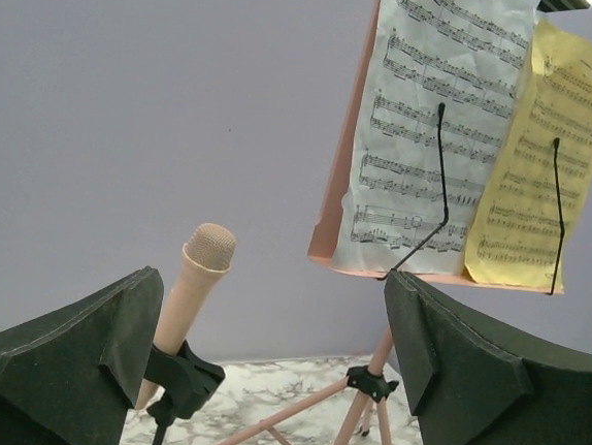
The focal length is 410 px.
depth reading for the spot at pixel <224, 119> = 27.9 inches
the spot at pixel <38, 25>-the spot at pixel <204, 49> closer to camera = the spot at pixel <38, 25>
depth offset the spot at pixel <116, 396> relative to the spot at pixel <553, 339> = -27.4 inches
